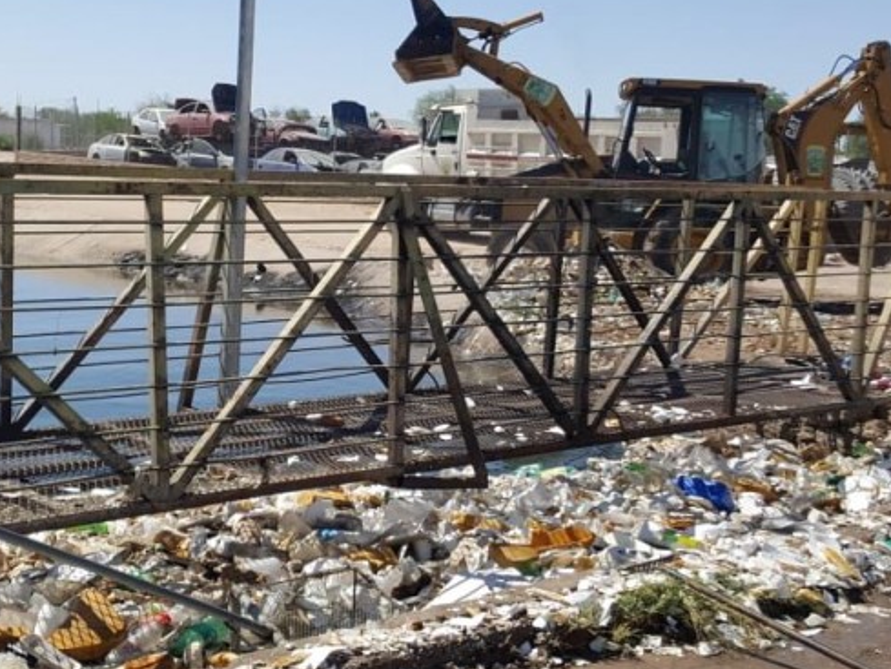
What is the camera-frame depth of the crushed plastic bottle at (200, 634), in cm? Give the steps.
Edges: (167, 643), (233, 631)
Real span across the view ≈ 23.4 cm
Apparent span = √((233 − 167)² + (643 − 631)²) = 67 px
Focal length ≈ 1330 px
Depth = focal length × real span / apparent span = 1330 × 23.4 / 67 = 464.5 cm
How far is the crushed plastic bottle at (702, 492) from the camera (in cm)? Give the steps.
Edges: (675, 478), (737, 507)
Real span across the view ≈ 35.2 cm
Apparent span = √((737 − 675)² + (507 − 478)²) = 68 px
Depth = focal length × real span / apparent span = 1330 × 35.2 / 68 = 688.5 cm
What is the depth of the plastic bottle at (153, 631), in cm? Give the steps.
Edges: (133, 648), (170, 612)
Real span across the view ≈ 18.3 cm
Apparent span = √((170 − 133)² + (648 − 612)²) = 52 px
Depth = focal length × real span / apparent span = 1330 × 18.3 / 52 = 468.1 cm
